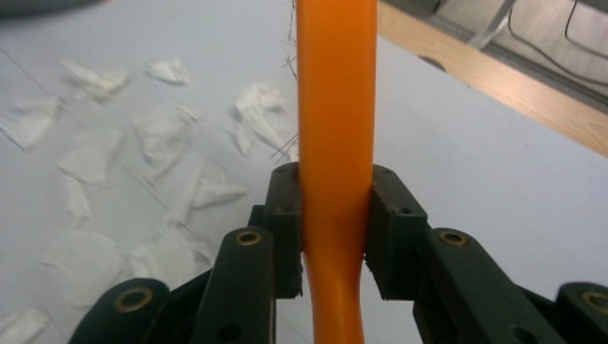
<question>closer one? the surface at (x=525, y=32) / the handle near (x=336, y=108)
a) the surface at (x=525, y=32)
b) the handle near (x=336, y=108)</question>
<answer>b) the handle near (x=336, y=108)</answer>
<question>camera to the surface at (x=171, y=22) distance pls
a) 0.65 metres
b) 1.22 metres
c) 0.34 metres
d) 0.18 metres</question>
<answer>c) 0.34 metres</answer>
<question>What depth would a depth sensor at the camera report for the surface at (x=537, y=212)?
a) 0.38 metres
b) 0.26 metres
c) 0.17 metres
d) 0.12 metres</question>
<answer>b) 0.26 metres</answer>
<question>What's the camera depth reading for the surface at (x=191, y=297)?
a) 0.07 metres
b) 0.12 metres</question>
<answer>a) 0.07 metres</answer>
